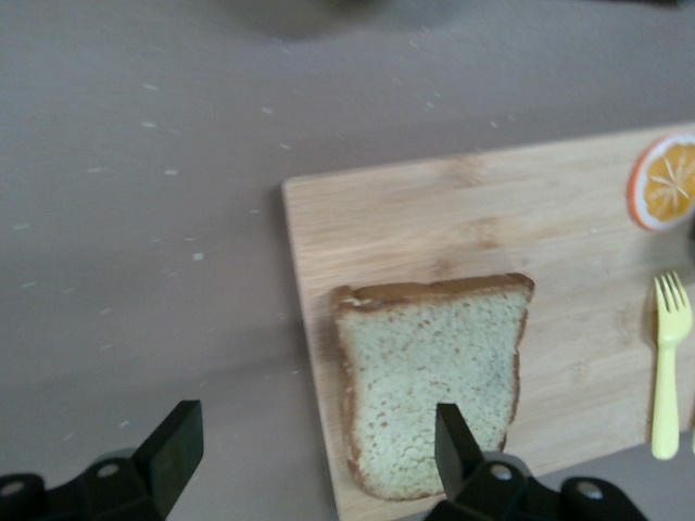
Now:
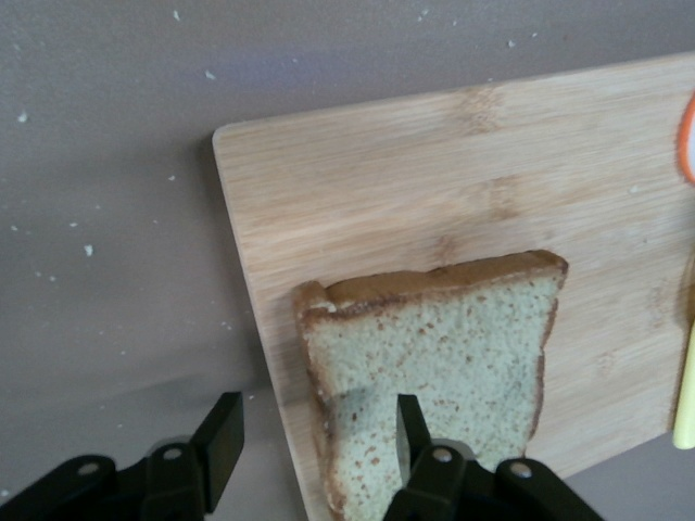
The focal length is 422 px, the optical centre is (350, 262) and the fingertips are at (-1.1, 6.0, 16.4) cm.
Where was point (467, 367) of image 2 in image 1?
[456, 357]
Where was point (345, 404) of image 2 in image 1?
[363, 375]
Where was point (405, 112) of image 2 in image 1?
[413, 172]
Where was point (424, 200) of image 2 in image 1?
[426, 232]
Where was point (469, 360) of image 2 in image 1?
[457, 352]
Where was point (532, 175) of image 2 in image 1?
[509, 217]
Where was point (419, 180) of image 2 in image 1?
[423, 218]
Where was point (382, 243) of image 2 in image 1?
[395, 261]
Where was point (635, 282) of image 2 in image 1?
[602, 305]
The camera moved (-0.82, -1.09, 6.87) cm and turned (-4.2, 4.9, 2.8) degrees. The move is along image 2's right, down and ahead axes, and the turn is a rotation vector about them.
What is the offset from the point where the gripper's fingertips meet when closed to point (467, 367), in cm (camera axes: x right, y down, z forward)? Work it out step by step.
In image 1: (456, 357)
Lens distortion: small
Without the rotation = (456, 357) rotated by (4.2, -4.9, -2.8) degrees = (421, 319)
Disparity in y = 319 - 367 = -48 px
Pixels from centre = 319 - 262 = 57 px
Depth = (focal length × move down - pixels from centre × move ahead) / disparity = (422 × (-1.09) - 57 × 6.87) / (-48) = (-459.98 - 391.59) / (-48) = -851.57 / (-48) = 17.7 cm
Right of the camera = (x - centre x) × depth / focal length = (467 - 350) × 17.7 / 422 = 4.9 cm
Down from the camera = (y - centre y) × depth / focal length = (367 - 262) × 17.7 / 422 = 4.4 cm
From the fingertips = (right, down, depth) - fingertips = (4.9, 4.4, 17.7) - (-1.1, 6.0, 16.4) = (6.0, -1.6, 1.3) cm
Would the fingertips close on that exact spot? no
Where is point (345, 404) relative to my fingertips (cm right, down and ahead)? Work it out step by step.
In image 1: (363, 375)
Lens distortion: small
Without the rotation = (363, 375) rotated by (4.2, -4.9, -2.8) degrees = (332, 343)
Disparity in y = 343 - 404 = -61 px
Pixels from centre = 343 - 262 = 81 px
Depth = (focal length × move down - pixels from centre × move ahead) / disparity = (422 × (-1.09) - 81 × 6.87) / (-61) = (-459.98 - 556.47) / (-61) = -1016.45 / (-61) = 16.7 cm
Right of the camera = (x - centre x) × depth / focal length = (345 - 350) × 16.7 / 422 = -0.2 cm
Down from the camera = (y - centre y) × depth / focal length = (404 - 262) × 16.7 / 422 = 5.6 cm
From the fingertips = (right, down, depth) - fingertips = (-0.2, 5.6, 16.7) - (-1.1, 6.0, 16.4) = (0.9, -0.4, 0.3) cm
Would the fingertips close on that exact spot? yes
